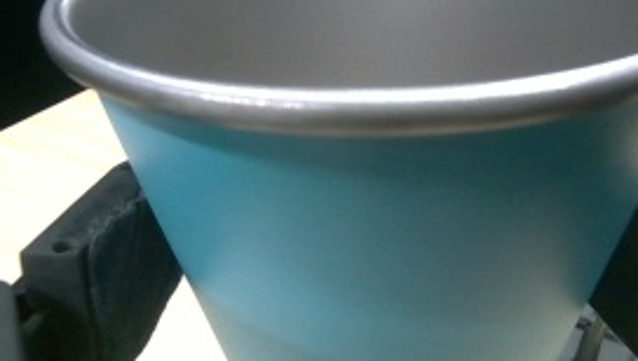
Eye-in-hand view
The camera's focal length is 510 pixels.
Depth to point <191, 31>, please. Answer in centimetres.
Close to 8.8 cm.
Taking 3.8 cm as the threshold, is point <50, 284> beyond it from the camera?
Yes
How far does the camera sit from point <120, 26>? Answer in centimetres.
It's about 7.4 cm away.
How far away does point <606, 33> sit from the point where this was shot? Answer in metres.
The camera is 0.078 m from point <606, 33>.
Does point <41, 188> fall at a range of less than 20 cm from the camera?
No
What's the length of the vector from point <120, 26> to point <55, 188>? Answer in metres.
About 0.361 m.
